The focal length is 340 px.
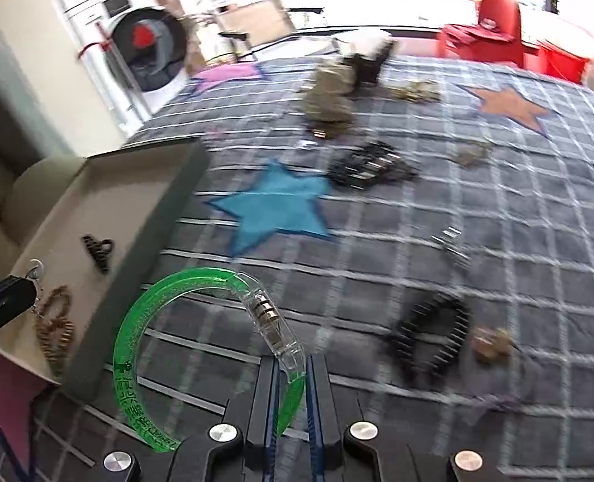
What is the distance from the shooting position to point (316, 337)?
0.22 m

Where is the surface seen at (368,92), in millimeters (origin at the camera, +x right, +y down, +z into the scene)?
(96, -203, 431)

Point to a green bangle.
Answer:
(165, 362)

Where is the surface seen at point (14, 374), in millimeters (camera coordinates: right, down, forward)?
(-295, 129, 247)

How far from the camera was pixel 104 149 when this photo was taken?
1.16m

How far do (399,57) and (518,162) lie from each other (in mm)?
321

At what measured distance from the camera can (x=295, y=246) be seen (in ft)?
0.90

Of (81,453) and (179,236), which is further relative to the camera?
(179,236)

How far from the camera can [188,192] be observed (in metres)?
0.34

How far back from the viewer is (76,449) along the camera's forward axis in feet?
0.62

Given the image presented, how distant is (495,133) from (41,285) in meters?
0.55

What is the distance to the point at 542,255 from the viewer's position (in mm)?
223

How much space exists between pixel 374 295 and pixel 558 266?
0.509 feet

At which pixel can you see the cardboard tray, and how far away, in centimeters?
[165, 212], 30.9 centimeters

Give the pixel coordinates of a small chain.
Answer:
(36, 276)

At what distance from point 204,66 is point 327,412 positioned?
236.4cm

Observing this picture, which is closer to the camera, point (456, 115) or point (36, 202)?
point (456, 115)

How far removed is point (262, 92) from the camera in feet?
1.63

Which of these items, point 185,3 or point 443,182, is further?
point 185,3

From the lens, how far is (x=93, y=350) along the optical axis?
0.734 ft
